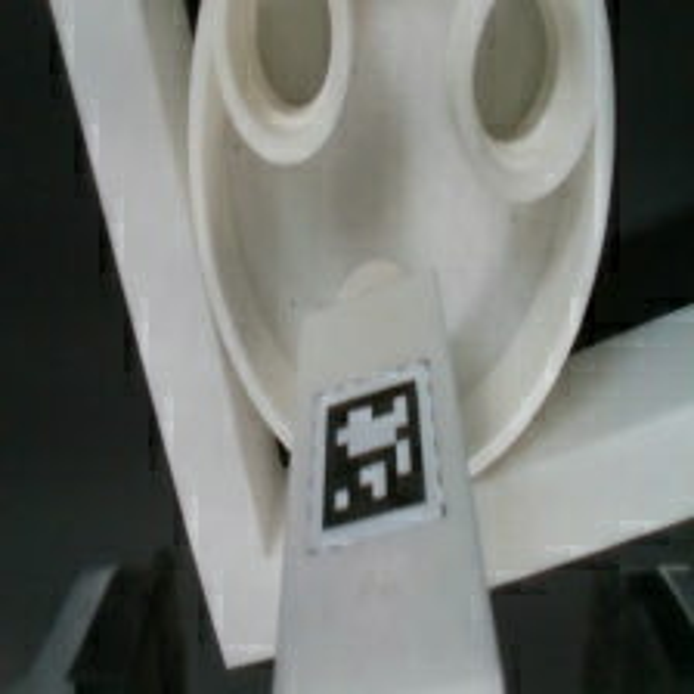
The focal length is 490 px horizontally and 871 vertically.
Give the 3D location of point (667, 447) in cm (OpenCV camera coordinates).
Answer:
(8.4, 1.6, 13.1)

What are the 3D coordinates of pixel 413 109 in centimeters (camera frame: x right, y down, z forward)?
(1.7, -3.6, 13.5)

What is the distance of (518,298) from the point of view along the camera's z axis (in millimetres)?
141

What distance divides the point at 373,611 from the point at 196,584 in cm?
12.1

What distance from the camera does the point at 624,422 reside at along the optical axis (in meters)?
0.131

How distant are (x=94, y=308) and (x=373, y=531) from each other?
11.6 centimetres

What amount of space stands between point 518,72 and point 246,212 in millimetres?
78

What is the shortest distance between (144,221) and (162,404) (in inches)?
1.13

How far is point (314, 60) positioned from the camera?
0.133 metres

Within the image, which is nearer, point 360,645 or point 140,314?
point 360,645

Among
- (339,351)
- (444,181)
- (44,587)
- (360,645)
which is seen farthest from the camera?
(44,587)

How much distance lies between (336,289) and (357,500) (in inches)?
2.34

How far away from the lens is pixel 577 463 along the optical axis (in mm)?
133

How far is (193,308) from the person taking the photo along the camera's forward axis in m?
0.129

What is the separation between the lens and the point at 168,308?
0.422 feet

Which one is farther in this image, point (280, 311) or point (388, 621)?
point (280, 311)

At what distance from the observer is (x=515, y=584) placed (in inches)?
6.96

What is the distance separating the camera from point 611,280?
0.152 metres

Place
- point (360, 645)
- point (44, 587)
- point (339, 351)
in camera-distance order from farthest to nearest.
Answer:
1. point (44, 587)
2. point (339, 351)
3. point (360, 645)

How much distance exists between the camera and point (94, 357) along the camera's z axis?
164mm

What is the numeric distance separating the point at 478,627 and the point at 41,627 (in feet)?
0.600

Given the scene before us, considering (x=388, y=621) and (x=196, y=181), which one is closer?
(x=388, y=621)

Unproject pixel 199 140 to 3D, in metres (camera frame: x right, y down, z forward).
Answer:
(-0.037, -0.027, 0.118)
